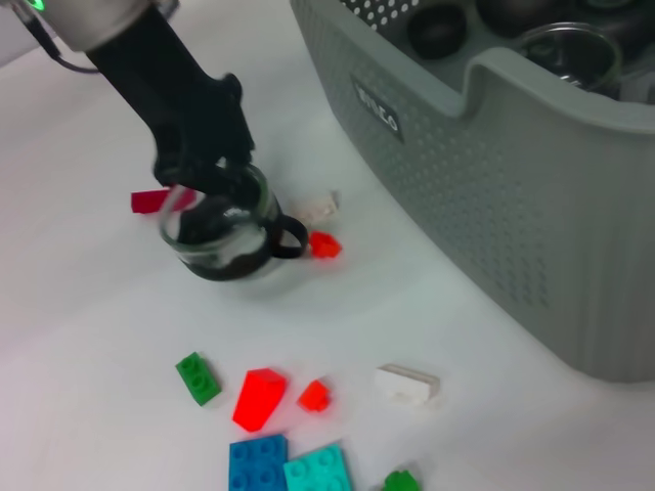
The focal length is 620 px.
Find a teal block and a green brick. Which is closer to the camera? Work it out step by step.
Teal block: pixel (319, 471), depth ≈ 32.7 cm
Green brick: pixel (199, 378), depth ≈ 38.5 cm
Compare the depths: 32.7 < 38.5
Closer to the camera: teal block
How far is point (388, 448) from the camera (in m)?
0.333
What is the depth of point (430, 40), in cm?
48.6
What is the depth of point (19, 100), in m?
0.685
